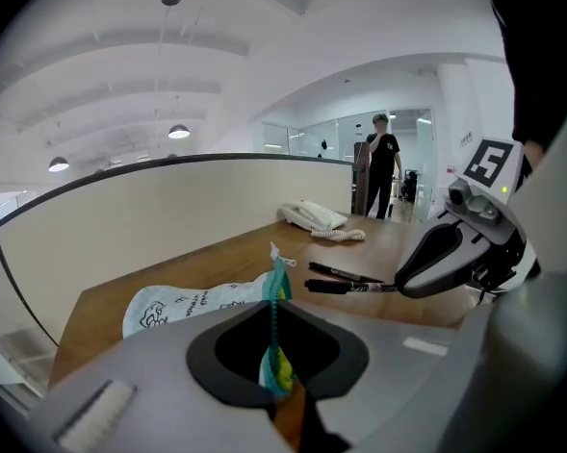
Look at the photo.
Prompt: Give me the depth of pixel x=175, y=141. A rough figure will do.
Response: 375 centimeters, roughly.

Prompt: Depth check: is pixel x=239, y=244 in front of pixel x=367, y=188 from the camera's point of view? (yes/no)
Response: Yes

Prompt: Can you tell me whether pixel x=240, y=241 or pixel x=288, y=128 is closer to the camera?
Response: Pixel x=240, y=241, by the look of it.

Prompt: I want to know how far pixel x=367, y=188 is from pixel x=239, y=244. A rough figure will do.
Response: 173 centimeters

